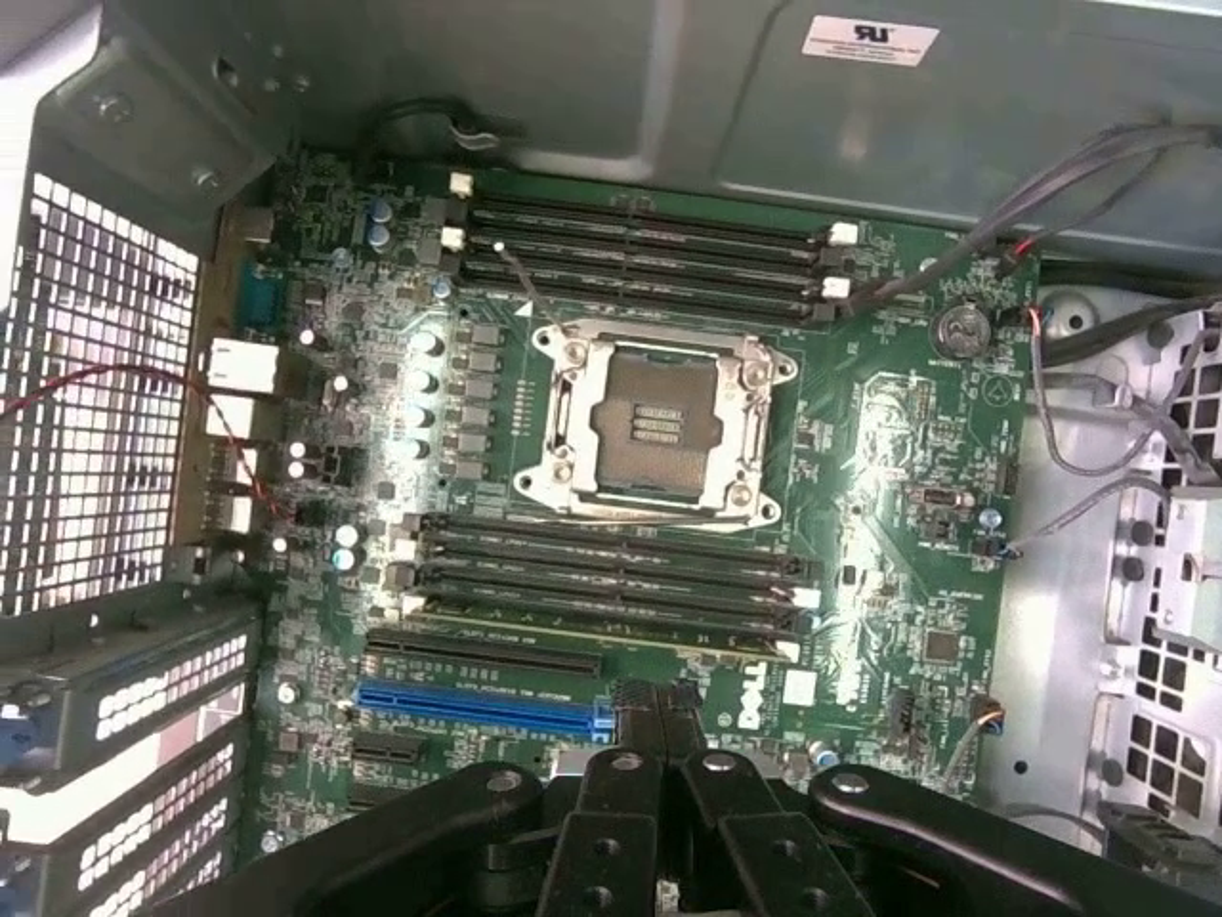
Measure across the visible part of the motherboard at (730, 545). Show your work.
Actual size ≈ 28.4 cm
Edge pixels: (273, 502), (1001, 571)
Size in pixels = √((1001 − 273)² + (571 − 502)²) = 731 px
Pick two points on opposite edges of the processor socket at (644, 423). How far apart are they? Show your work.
Actual size ≈ 8.3 cm
Edge pixels: (548, 414), (764, 436)
Size in pixels = √((764 − 548)² + (436 − 414)²) = 217 px
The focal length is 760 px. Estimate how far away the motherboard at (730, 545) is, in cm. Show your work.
Distance = focal length × actual size ÷ size in pixels = 760 × 28.4 ÷ 731 = 29.5 cm
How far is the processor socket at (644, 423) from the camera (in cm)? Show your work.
Distance = focal length × actual size ÷ size in pixels = 760 × 8.3 ÷ 217 = 29.1 cm
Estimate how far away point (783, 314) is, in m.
0.289
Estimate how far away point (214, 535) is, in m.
0.277
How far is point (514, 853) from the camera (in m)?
0.093
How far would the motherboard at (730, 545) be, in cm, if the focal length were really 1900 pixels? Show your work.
Distance = focal length × actual size ÷ size in pixels = 1900 × 28.4 ÷ 731 = 73.8 cm
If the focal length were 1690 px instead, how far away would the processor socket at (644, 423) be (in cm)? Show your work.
Distance = focal length × actual size ÷ size in pixels = 1690 × 8.3 ÷ 217 = 64.6 cm
